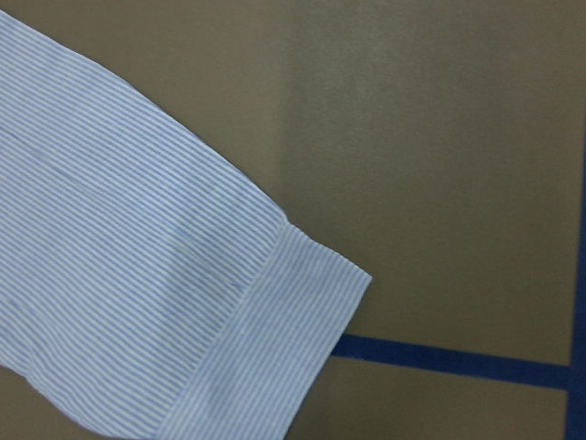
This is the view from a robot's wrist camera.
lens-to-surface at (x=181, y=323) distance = 18.0 cm
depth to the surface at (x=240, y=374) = 17.6 cm
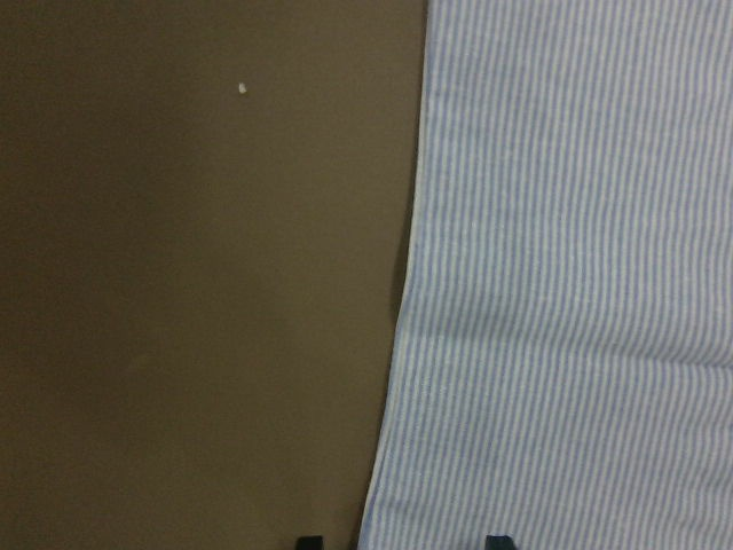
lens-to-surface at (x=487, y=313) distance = 15.2 cm
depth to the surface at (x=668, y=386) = 15.4 cm
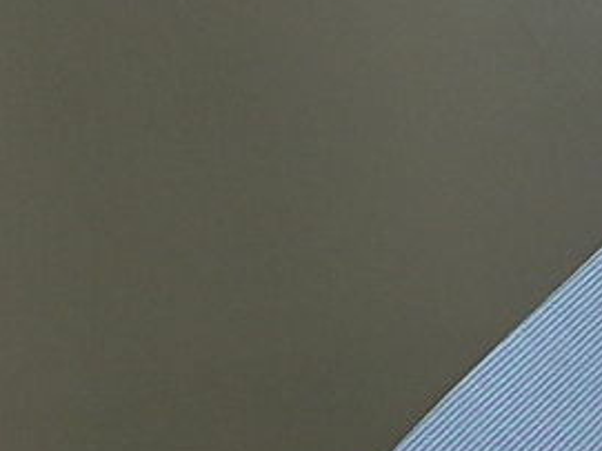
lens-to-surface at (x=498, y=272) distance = 44.0 cm
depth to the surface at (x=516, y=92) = 45.9 cm
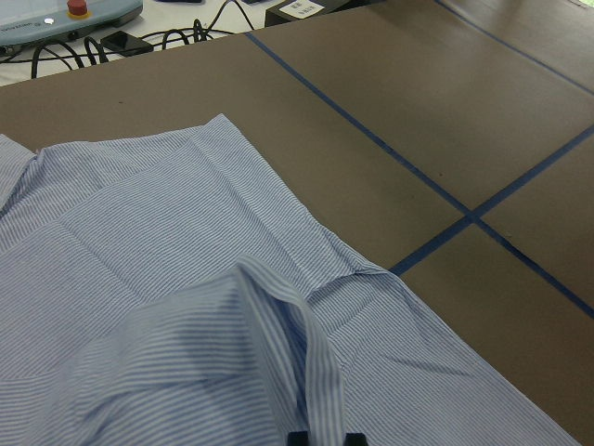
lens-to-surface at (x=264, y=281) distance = 22.0 cm
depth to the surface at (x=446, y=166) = 47.7 cm
